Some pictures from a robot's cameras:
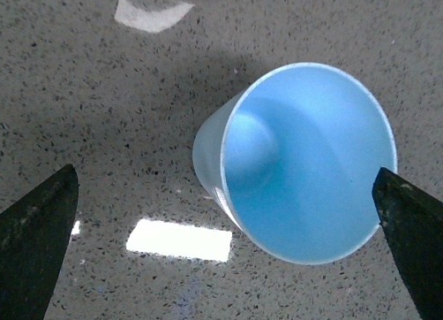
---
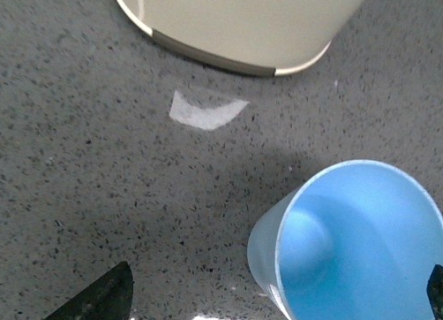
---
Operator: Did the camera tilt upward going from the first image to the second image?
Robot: Yes.
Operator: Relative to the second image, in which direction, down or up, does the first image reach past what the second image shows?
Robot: Down.
